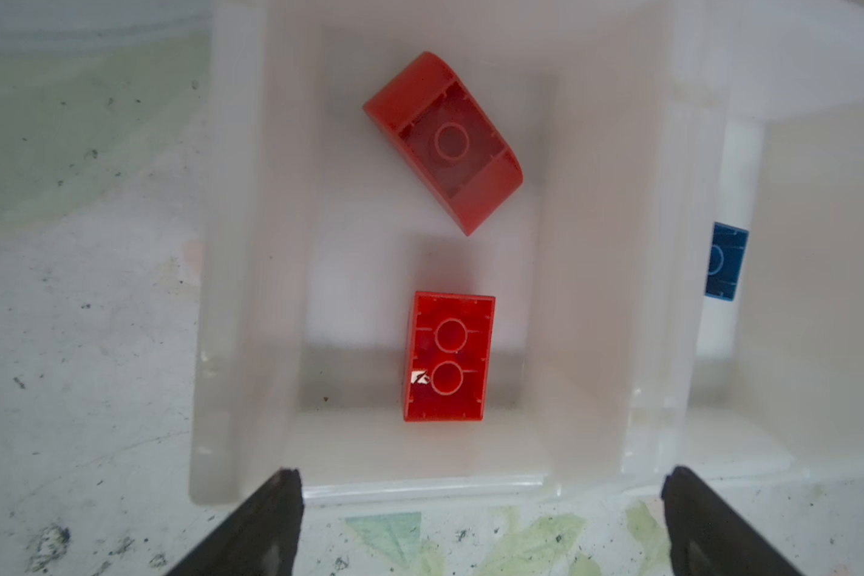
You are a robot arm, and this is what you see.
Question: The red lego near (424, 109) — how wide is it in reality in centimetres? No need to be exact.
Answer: Around 3 cm

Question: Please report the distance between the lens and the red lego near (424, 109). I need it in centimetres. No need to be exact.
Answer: Around 15 cm

